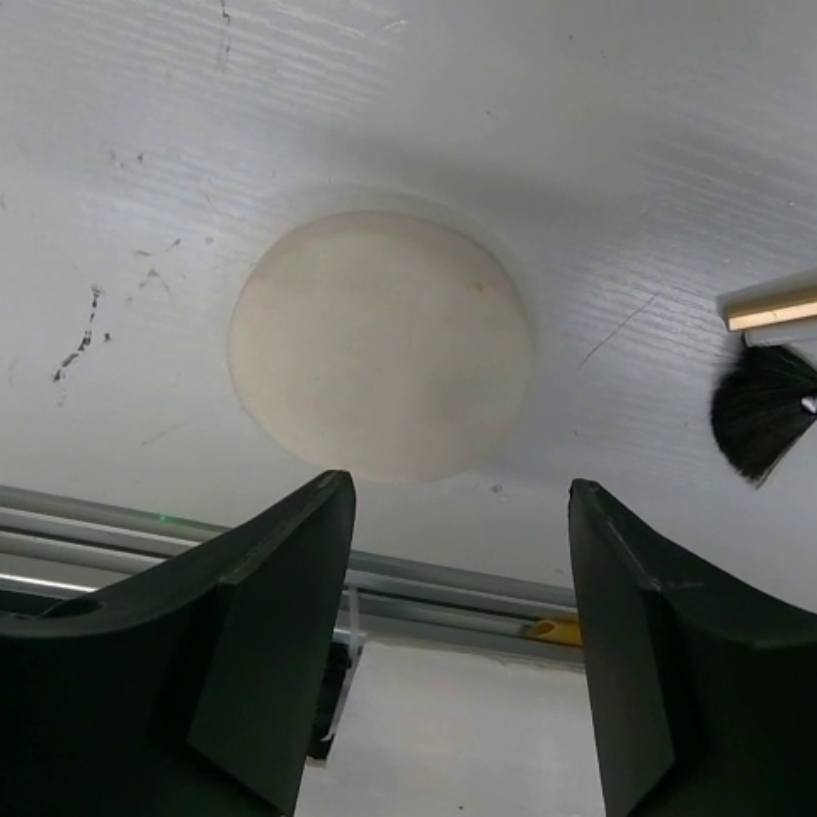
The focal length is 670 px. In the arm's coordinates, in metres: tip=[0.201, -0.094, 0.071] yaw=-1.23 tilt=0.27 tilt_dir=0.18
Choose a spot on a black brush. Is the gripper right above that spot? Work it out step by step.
Black brush: pixel (773, 395)
Going straight down, the gripper lands at: (455, 367)
Offset right in the image ≈ 0.099 m
Offset up in the image ≈ -0.016 m
Image right, in the arm's axes = (cos(yaw), sin(yaw)) = (cos(-1.23), sin(-1.23)) = (0.334, -0.942)
Image up, in the arm's axes = (-sin(yaw), cos(yaw)) = (0.942, 0.334)
Move = offset right * image right + offset up * image up = 0.099 * (0.334, -0.942) + (-0.016) * (0.942, 0.334) = (0.018, -0.099) m
New position = tip + move = (0.201, -0.094) + (0.018, -0.099) = (0.219, -0.193) m
Distance to move = sqrt(0.018^2 + (-0.099)^2) = 0.101 m
Lined up (within 0.02 m)? 0.101 >= 0.02, so no
